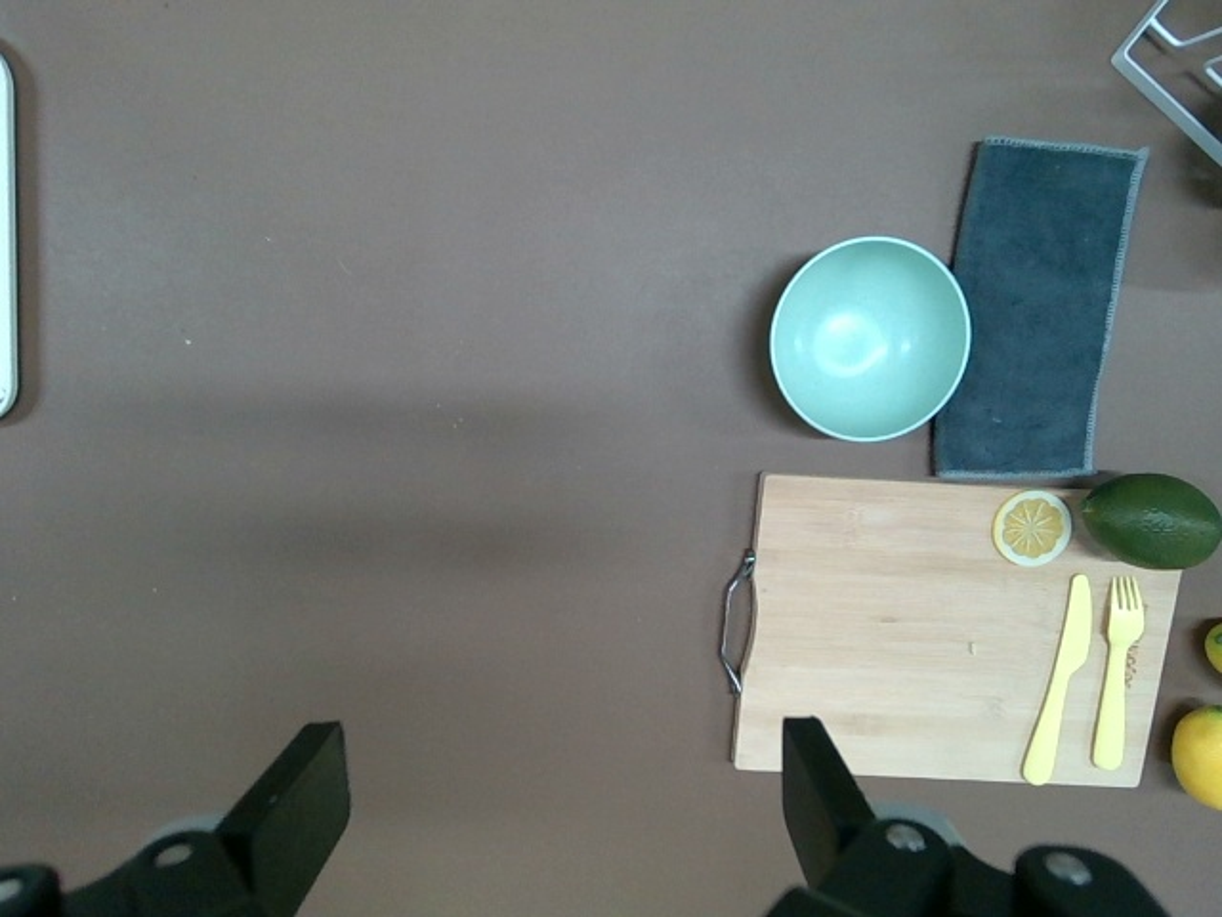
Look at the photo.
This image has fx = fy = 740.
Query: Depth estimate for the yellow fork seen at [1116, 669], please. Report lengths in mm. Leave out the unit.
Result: 567
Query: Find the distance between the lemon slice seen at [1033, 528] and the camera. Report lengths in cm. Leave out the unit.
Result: 54.6
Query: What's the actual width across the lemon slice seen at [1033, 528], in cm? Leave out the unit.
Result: 5.9
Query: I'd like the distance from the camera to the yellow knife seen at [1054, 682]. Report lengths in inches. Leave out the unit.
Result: 22.4
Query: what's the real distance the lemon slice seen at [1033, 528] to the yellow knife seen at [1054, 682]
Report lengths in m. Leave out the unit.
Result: 0.128
